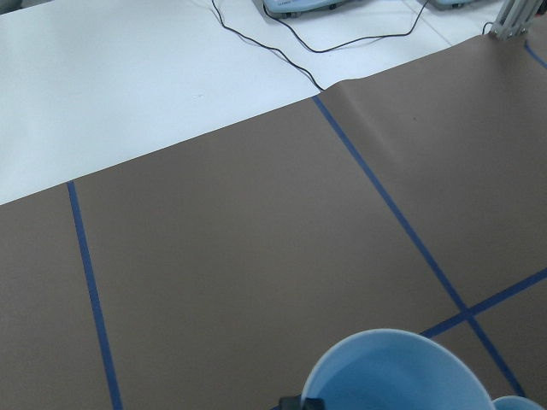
Q: What's the distance to pixel (91, 39) from the camera position in cm?
A: 91.2 cm
Q: Pixel (193, 214) further away than pixel (157, 18)?
A: no
Q: Please estimate how far pixel (157, 18) lies from pixel (193, 214). Answer in cm.
A: 63.8 cm
Q: Can you estimate how far pixel (91, 39) is from pixel (204, 48) in cm?
A: 26.7 cm
Q: the depth at pixel (13, 25) in cm?
A: 94.8 cm
